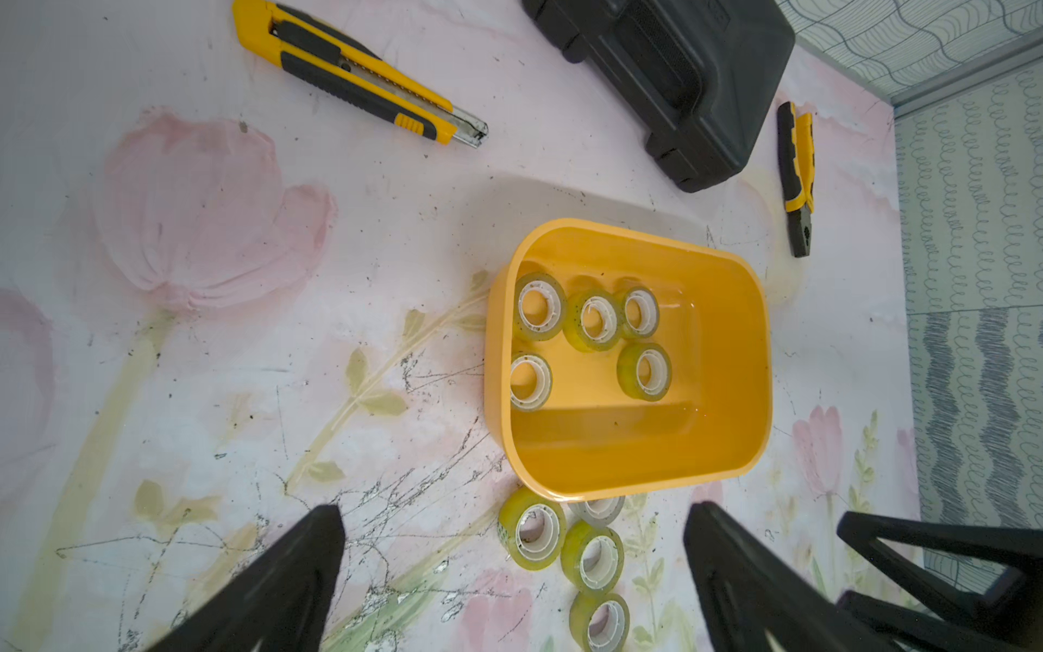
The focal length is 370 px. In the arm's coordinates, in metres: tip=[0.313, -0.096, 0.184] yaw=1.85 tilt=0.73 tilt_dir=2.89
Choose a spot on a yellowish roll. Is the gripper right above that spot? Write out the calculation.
Yellowish roll: pixel (595, 336)
Where the gripper would land: (414, 434)
Error right in the image: about 0.143 m
Error up in the image: about 0.065 m
Image right, in the arm's axes = (cos(yaw), sin(yaw)) = (cos(1.85), sin(1.85)) = (-0.276, 0.961)
Image up, in the arm's axes = (-sin(yaw), cos(yaw)) = (-0.961, -0.276)
Move = error right * image right + error up * image up = 0.143 * (-0.276, 0.961) + 0.065 * (-0.961, -0.276) = (-0.102, 0.119) m
Goal = tip + move = (0.313, -0.096) + (-0.102, 0.119) = (0.211, 0.023) m
Length of the move = sqrt((-0.102)^2 + 0.119^2) = 0.157 m
Lined up (within 0.02 m)? 0.157 >= 0.02, so no
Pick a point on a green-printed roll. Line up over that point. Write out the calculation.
Green-printed roll: pixel (646, 388)
Where the gripper would land: (414, 434)
Error right in the image: about 0.193 m
Error up in the image: about 0.025 m
Image right, in the arm's axes = (cos(yaw), sin(yaw)) = (cos(1.85), sin(1.85)) = (-0.276, 0.961)
Image up, in the arm's axes = (-sin(yaw), cos(yaw)) = (-0.961, -0.276)
Move = error right * image right + error up * image up = 0.193 * (-0.276, 0.961) + 0.025 * (-0.961, -0.276) = (-0.077, 0.179) m
Goal = tip + move = (0.313, -0.096) + (-0.077, 0.179) = (0.236, 0.083) m
Length of the move = sqrt((-0.077)^2 + 0.179^2) = 0.195 m
Already lined up (within 0.02 m)? 0.195 >= 0.02, so no
